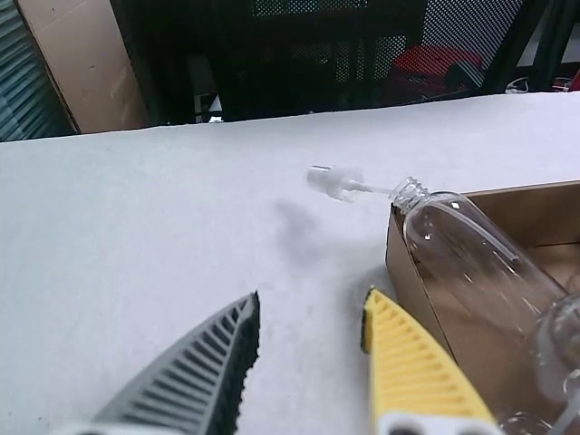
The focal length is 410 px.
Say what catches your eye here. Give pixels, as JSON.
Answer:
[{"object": "leaning bottle", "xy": [471, 255]}]

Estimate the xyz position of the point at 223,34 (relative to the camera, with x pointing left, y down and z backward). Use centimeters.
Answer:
(10.6, -28.8, -64.2)

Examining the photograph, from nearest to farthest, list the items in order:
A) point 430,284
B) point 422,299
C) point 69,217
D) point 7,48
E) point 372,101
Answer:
point 422,299
point 430,284
point 69,217
point 372,101
point 7,48

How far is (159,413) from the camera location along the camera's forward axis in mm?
80

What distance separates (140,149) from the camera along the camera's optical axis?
0.45m

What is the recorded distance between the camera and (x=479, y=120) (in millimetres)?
428

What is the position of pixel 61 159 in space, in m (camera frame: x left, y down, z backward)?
(0.248, -0.065, -0.443)

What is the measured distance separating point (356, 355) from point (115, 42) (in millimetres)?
1415

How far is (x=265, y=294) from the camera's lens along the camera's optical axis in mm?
276

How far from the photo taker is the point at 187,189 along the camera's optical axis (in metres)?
0.38

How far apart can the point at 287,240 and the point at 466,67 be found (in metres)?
0.52

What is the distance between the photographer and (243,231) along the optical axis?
32.8 cm

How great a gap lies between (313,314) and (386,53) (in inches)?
20.65

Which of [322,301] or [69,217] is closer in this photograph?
[322,301]

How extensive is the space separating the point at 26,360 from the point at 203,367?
0.719 feet

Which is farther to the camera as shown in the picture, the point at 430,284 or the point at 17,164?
the point at 17,164

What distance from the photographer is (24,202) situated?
0.38 meters

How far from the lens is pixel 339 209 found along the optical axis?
338 mm
